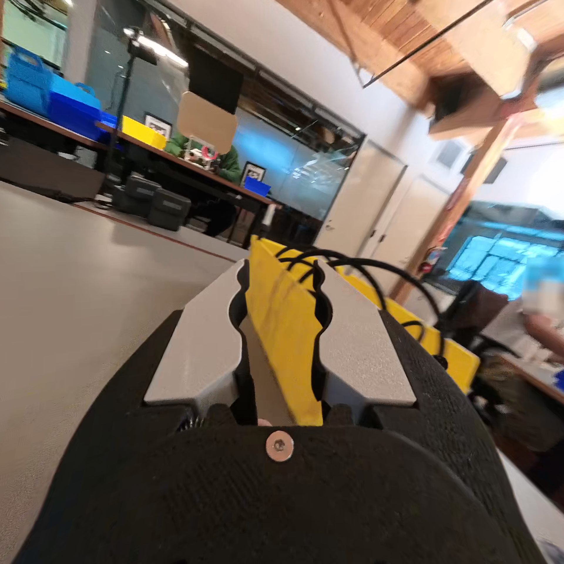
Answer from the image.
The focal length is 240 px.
Between the yellow bin at [274, 320] and pixel [220, 35], the one closer to the camera is the yellow bin at [274, 320].
Between pixel [492, 309] and pixel [443, 183], the one closer to the camera is pixel [492, 309].
Between pixel [60, 106] and pixel [303, 399], the one closer to the camera is pixel [303, 399].
Between pixel [26, 555] and pixel [80, 0], the one closer to the camera is pixel [26, 555].
A string stretched from the yellow bin at [274, 320] to pixel [492, 309] would measure 2.10 metres.
